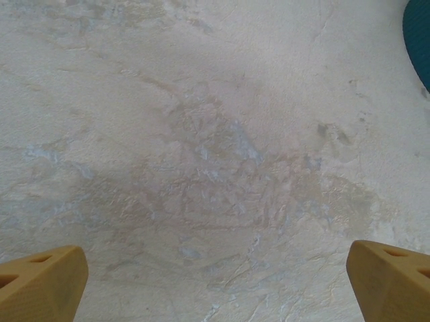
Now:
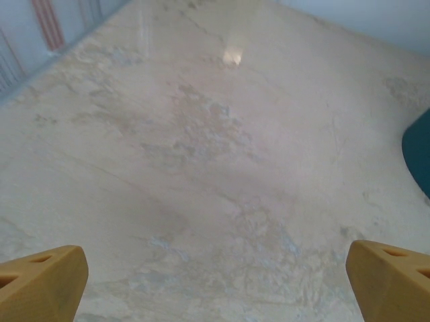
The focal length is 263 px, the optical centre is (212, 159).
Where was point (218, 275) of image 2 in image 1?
[141, 195]
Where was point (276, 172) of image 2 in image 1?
[234, 48]
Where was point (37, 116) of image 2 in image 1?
out of view
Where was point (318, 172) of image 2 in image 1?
[294, 51]
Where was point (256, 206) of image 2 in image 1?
[203, 97]
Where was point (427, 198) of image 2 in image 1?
[425, 88]
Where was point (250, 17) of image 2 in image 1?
out of view
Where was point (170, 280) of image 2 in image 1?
[62, 208]
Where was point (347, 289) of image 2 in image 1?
[321, 202]
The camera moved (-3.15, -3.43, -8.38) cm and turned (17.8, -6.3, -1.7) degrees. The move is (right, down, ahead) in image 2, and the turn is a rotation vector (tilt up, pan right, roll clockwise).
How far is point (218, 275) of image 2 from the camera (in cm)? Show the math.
Same point in image 1: (141, 195)
Lens distortion: small
Corrected for the turn = (141, 195) rotated by (-17.8, 6.3, 1.7) degrees = (164, 281)
Parallax in x = 164 - 218 = -54 px
Pixels from centre = 164 - 212 = -48 px
Depth = (focal length * move right - pixels from centre * move ahead) / parallax = (263 * (-3.15) - (-48) * (-8.38)) / (-54) = (-828.45 - 402.24) / (-54) = -1230.69 / (-54) = 22.8 cm
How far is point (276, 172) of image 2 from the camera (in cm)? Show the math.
Same point in image 1: (234, 48)
Lens distortion: small
Corrected for the turn = (234, 48) rotated by (-17.8, 6.3, 1.7) degrees = (263, 136)
Parallax in y = 136 - 172 = -36 px
Pixels from centre = 136 - 159 = -23 px
Depth = (focal length * move down - pixels from centre * move ahead) / parallax = (263 * (-3.43) - (-23) * (-8.38)) / (-36) = (-902.09 - 192.74) / (-36) = -1094.83 / (-36) = 30.4 cm
